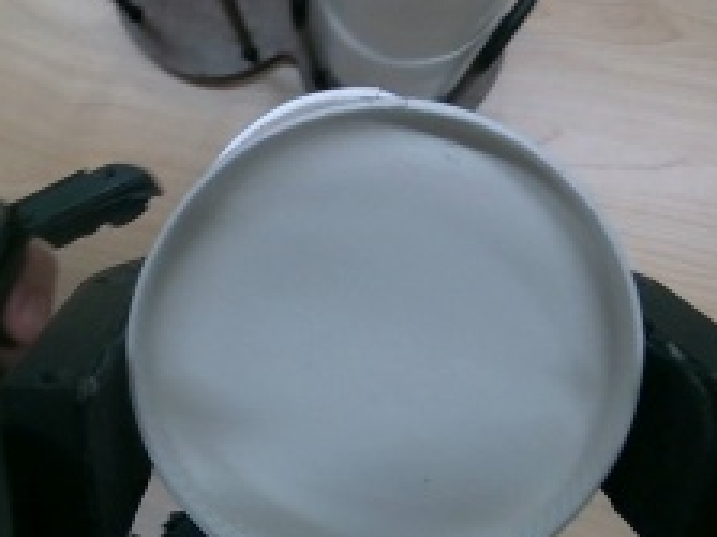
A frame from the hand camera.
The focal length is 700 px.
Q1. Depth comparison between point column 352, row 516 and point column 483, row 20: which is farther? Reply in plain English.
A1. That would be point column 483, row 20.

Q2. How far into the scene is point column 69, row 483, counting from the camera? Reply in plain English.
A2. Close to 68 millimeters.

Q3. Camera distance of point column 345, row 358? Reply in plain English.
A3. Its depth is about 77 millimeters.

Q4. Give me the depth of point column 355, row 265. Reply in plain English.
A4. 76 millimeters.

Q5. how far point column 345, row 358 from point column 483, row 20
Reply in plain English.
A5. My estimate is 198 millimeters.

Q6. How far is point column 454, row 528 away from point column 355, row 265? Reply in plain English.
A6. Close to 32 millimeters.

